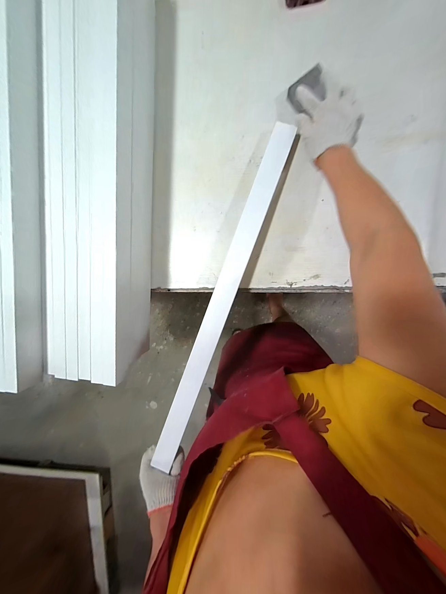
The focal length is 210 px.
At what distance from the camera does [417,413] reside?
0.139 meters

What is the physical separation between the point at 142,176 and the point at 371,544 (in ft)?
1.896

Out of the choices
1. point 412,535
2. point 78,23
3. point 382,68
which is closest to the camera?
point 412,535

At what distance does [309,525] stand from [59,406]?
7.260 feet

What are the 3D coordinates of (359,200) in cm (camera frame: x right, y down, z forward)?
(20.1, -14.3, 30.7)

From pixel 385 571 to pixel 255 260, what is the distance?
431 millimetres

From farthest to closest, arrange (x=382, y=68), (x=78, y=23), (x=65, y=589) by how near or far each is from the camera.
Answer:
(x=65, y=589)
(x=382, y=68)
(x=78, y=23)

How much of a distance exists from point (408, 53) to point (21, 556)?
9.429 feet

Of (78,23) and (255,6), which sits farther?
(255,6)

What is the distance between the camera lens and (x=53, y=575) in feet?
4.273

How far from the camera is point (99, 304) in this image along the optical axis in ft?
1.266

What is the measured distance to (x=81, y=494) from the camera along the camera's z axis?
4.835 ft

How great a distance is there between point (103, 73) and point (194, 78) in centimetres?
22.3

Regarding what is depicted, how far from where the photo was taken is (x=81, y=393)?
1560 millimetres

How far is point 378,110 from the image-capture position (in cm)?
43.1

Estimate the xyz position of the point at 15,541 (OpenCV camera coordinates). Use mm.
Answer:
(-1378, 1622, 1380)

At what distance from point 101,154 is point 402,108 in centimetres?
59.4

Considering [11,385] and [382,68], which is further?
[382,68]

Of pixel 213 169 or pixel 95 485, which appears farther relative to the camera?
pixel 95 485

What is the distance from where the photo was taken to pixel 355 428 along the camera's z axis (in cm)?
16.1

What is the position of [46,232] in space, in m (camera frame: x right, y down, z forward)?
(-0.328, -0.120, 0.386)

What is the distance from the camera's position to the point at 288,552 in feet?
0.442

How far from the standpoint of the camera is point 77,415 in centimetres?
163.7
